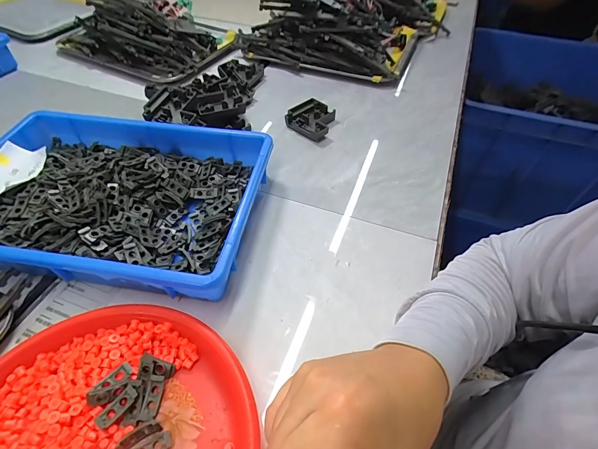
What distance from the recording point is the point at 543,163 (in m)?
0.86

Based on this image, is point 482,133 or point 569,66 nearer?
point 482,133

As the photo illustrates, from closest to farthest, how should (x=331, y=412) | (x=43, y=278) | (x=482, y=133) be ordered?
1. (x=331, y=412)
2. (x=43, y=278)
3. (x=482, y=133)

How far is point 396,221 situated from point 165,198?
30.5 centimetres

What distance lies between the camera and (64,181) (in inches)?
16.81

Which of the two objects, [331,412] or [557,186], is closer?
[331,412]

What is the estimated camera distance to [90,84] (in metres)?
0.67

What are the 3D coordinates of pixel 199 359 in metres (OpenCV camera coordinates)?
(-0.094, 0.128, 0.317)

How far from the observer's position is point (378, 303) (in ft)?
1.19

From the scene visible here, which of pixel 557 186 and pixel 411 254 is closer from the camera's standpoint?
pixel 411 254

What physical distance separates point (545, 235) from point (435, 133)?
35.4cm

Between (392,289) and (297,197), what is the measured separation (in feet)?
0.59

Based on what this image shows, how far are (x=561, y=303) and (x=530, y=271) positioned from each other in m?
0.03

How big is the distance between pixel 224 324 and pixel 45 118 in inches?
16.62

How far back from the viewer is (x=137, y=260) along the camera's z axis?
0.37 meters

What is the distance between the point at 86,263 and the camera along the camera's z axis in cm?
32.8

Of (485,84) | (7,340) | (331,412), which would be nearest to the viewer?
(331,412)

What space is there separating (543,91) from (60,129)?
1.41m

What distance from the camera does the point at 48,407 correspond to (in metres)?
0.28

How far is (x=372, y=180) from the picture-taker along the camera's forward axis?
48.9 centimetres

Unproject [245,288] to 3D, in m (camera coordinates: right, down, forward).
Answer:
(-0.059, 0.071, 0.369)

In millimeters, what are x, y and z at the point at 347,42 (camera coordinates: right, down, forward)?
(95, -354, 648)

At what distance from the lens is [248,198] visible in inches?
15.24
